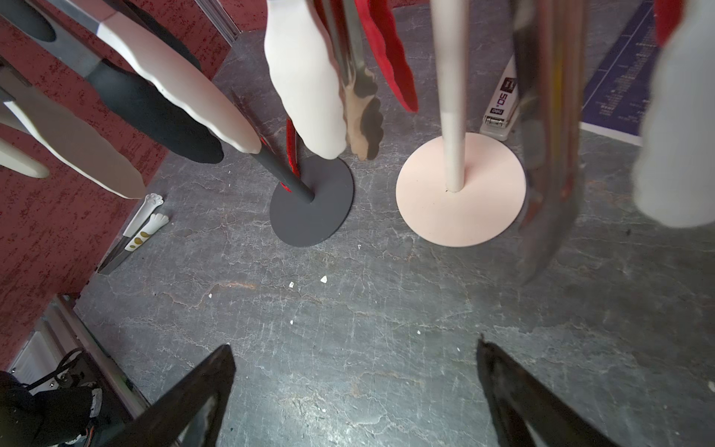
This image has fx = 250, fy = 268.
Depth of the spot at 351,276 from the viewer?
30.8 centimeters

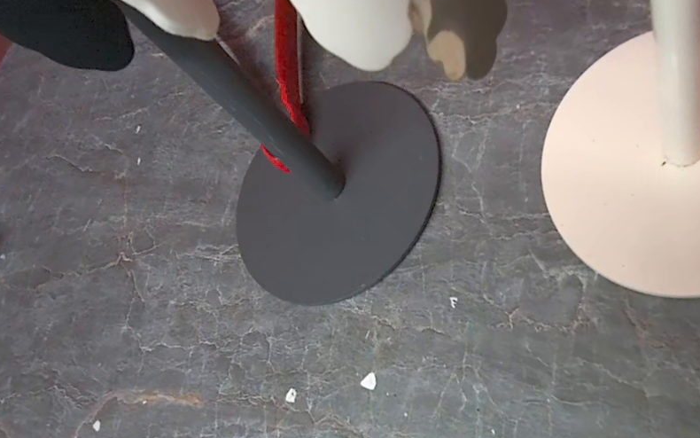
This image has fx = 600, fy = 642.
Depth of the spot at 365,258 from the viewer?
34.3 centimeters

